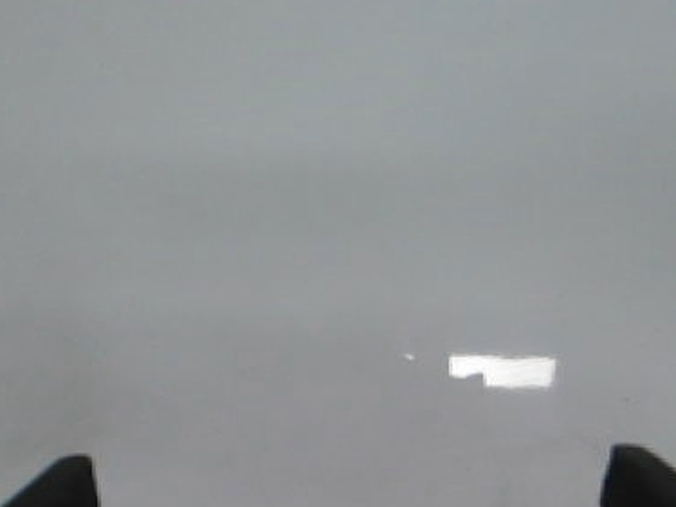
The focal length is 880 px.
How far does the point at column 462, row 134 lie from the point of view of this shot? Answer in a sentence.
Measured from the camera, the point at column 462, row 134 is 287 millimetres away.
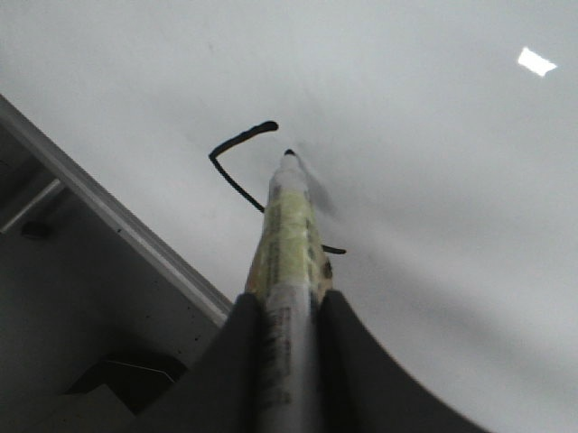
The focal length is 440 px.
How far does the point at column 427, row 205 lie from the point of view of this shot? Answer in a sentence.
Measured from the camera, the point at column 427, row 205 is 167 millimetres away.
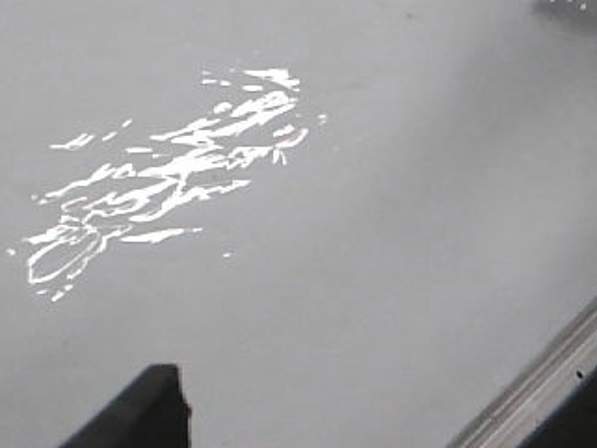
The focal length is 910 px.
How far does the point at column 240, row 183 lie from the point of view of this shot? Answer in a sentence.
Measured from the camera, the point at column 240, row 183 is 271 millimetres away.
